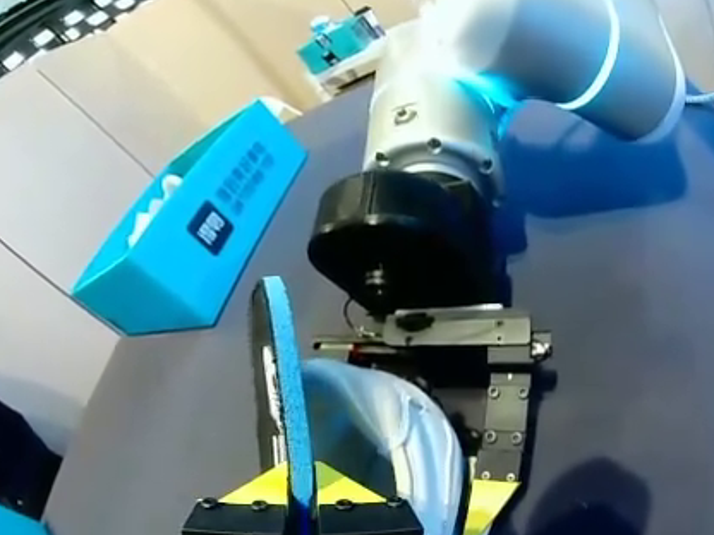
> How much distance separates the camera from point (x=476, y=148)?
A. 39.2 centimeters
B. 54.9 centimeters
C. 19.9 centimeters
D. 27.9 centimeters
C
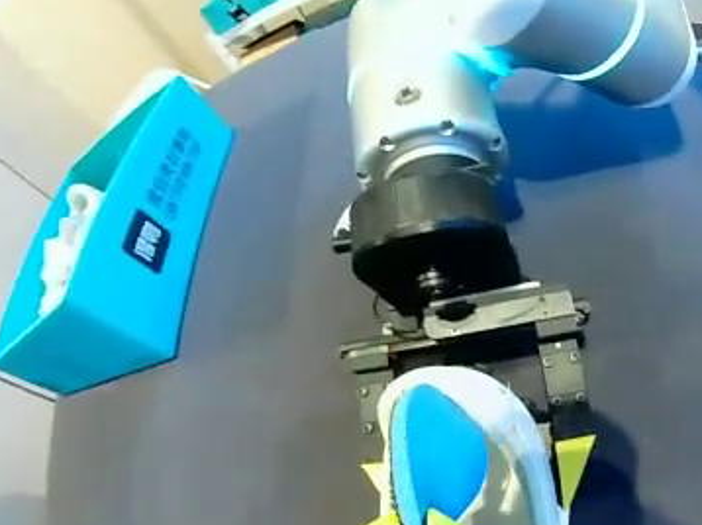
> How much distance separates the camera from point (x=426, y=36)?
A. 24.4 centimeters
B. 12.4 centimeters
A
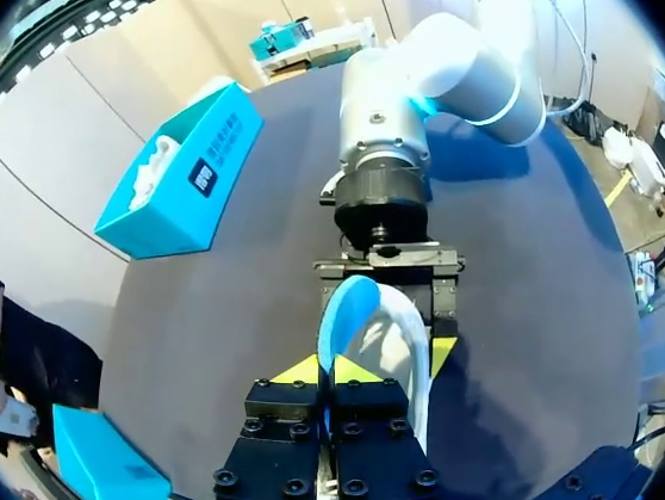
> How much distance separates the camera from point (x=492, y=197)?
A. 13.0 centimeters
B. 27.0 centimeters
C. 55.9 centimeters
B
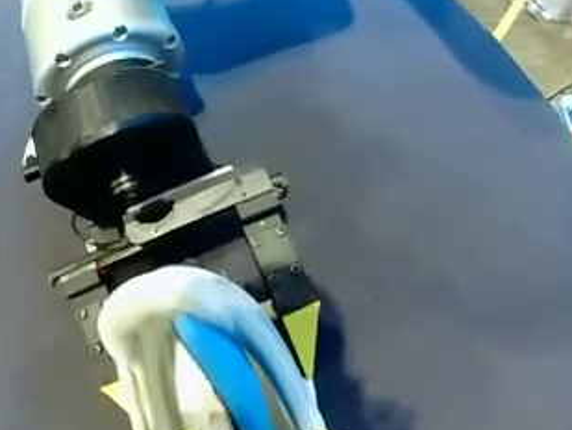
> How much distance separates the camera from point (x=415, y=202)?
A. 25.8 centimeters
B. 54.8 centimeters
A
